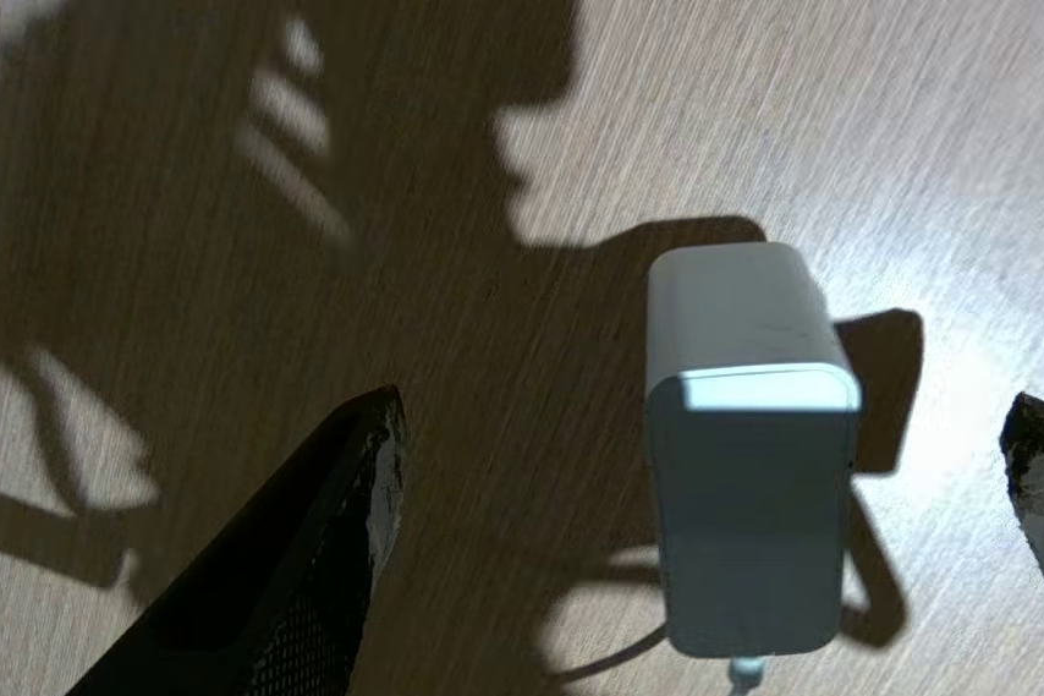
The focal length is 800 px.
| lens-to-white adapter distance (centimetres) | 10.0 |
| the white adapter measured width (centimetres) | 2.7 |
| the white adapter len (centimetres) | 6.6 |
